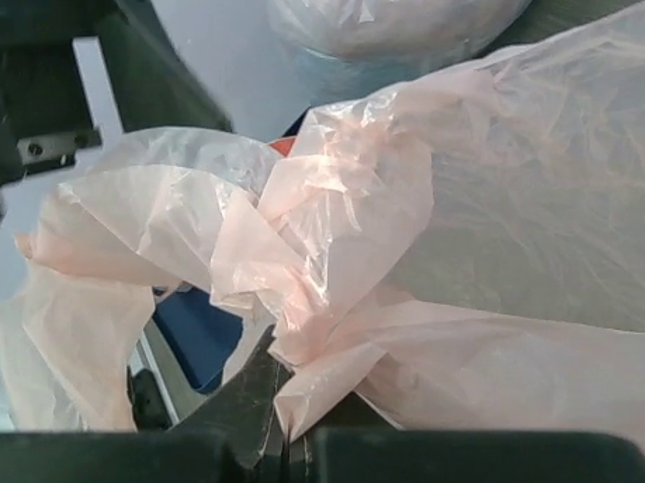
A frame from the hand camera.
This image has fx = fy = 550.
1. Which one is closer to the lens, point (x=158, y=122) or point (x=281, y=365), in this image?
point (x=281, y=365)
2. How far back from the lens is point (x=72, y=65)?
0.227 m
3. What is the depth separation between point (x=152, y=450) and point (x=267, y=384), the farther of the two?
0.068 m
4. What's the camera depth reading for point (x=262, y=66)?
0.736 m
